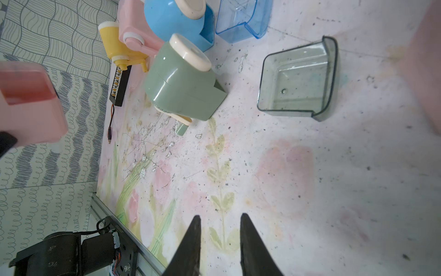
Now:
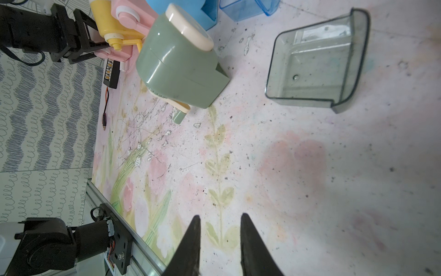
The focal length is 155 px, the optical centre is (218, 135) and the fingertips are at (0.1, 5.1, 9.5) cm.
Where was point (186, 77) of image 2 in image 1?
[188, 94]
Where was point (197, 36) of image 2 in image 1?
[197, 60]
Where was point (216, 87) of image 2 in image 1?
[215, 102]
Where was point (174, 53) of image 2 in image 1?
[177, 74]
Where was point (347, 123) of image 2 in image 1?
[329, 129]
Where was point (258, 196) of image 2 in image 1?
[256, 199]
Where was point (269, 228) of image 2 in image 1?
[267, 229]
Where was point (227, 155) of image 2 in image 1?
[227, 162]
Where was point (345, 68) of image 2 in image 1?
[324, 82]
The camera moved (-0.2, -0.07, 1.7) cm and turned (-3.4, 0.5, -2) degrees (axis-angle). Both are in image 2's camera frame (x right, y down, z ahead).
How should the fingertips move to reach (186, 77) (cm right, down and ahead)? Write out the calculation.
Same point in image 1: (188, 94)
Lens distortion: small
Without the rotation = (188, 94) rotated by (3.4, -0.5, 2) degrees = (188, 83)
Disparity in y = 83 - 77 = 6 px, too small to triangulate
Estimated depth ≈ 14.8 cm
Right of the camera ≈ -3.1 cm
Down from the camera ≈ -5.1 cm
From the fingertips = (right, down, depth) - fingertips = (-3.1, -5.1, 14.8) - (0.1, 5.1, 9.5) = (-3.2, -10.2, 5.3) cm
Would closing now pinch that exact spot? no
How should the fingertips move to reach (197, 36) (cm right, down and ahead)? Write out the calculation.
Same point in image 1: (197, 60)
Lens distortion: small
Without the rotation = (197, 60) rotated by (3.4, -0.5, 2) degrees = (198, 47)
Disparity in y = 47 - 36 = 11 px
Pixels from centre = 47 - 135 = -88 px
Depth = (focal length * move down - pixels from centre * move ahead) / disparity = (155 * (-0.07) - (-88) * 1.7) / 11 = (-10.85 - (-149.6)) / 11 = 138.75 / 11 = 12.6 cm
Right of the camera ≈ -1.7 cm
Down from the camera ≈ -7.5 cm
From the fingertips = (right, down, depth) - fingertips = (-1.7, -7.5, 12.6) - (0.1, 5.1, 9.5) = (-1.8, -12.6, 3.1) cm
Would closing now pinch that exact spot? no
